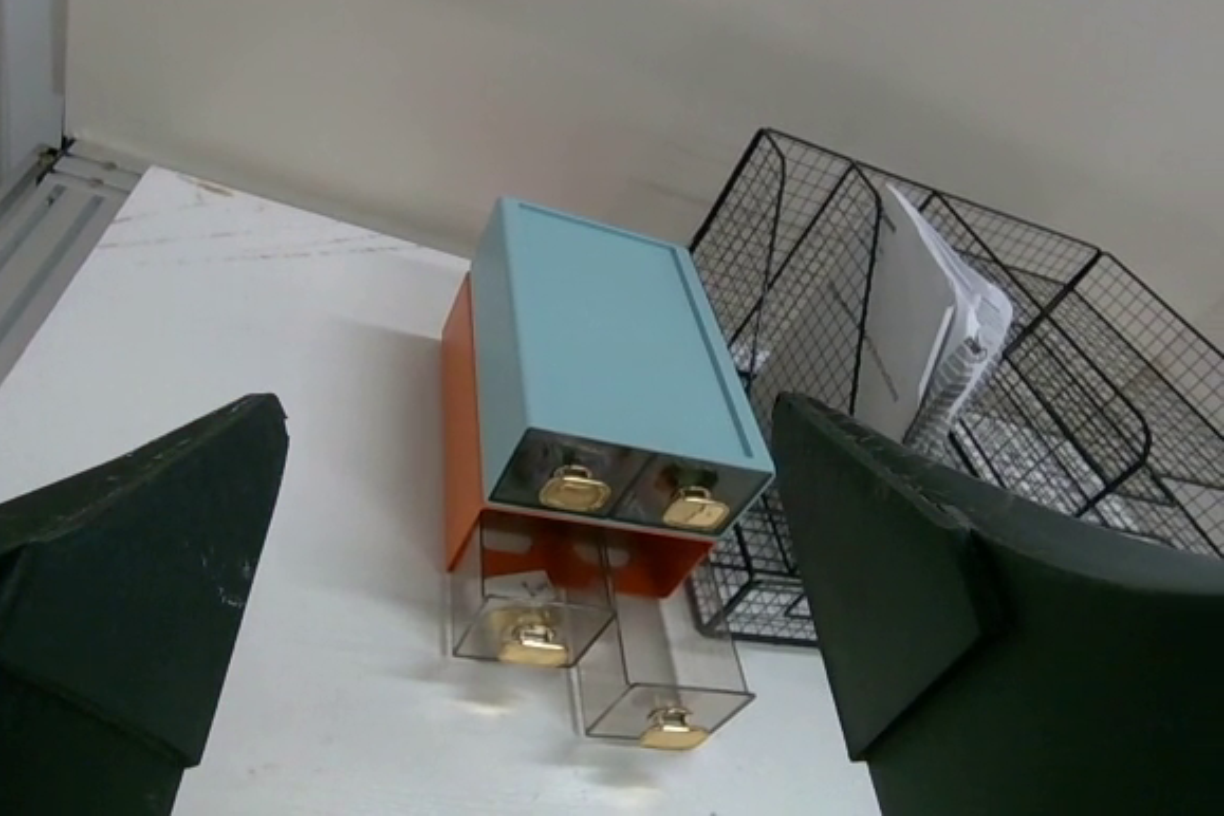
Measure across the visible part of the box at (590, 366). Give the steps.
Physical span ≈ 17.8 cm
Edge pixels: (477, 346), (743, 394)
Apparent span = √((743 − 477)² + (394 − 346)²) = 270 px
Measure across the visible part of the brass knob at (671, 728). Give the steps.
Physical span ≈ 3.1 cm
Edge pixels: (647, 728), (700, 728)
Apparent span = 700 − 647 = 53 px
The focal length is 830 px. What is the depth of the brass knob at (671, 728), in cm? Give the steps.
Depth = focal length × physical span ÷ apparent span = 830 × 3.1 ÷ 53 = 48.5 cm
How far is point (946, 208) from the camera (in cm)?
75.7
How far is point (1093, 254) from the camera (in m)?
0.790
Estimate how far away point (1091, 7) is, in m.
0.689
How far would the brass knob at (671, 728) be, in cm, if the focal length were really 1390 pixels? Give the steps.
Depth = focal length × physical span ÷ apparent span = 1390 × 3.1 ÷ 53 = 81.3 cm
